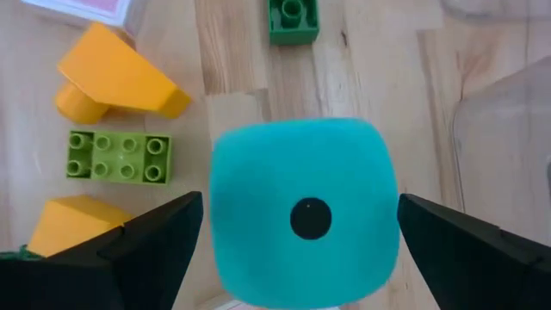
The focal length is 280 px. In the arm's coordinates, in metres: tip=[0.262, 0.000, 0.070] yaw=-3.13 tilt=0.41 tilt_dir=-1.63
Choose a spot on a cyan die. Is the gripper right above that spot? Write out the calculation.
Cyan die: pixel (303, 211)
Spot straight below the gripper: (303, 203)
Error right in the image ≈ 0.000 m
Error up in the image ≈ -0.002 m
Image right, in the arm's axes = (cos(yaw), sin(yaw)) = (cos(-3.13), sin(-3.13)) = (-1.000, -0.012)
Image up, in the arm's axes = (-sin(yaw), cos(yaw)) = (0.012, -1.000)
Move = error right × image right + error up × image up = 0.000 × (-1.000, -0.012) + (-0.002) × (0.012, -1.000) = (0.000, 0.002) m
Goal = tip + move = (0.262, 0.000) + (0.000, 0.002) = (0.262, 0.002) m
Distance to move = √(0.000² + 0.002²) = 0.002 m
Lined up (within 0.02 m)? 0.002 < 0.02, so yes
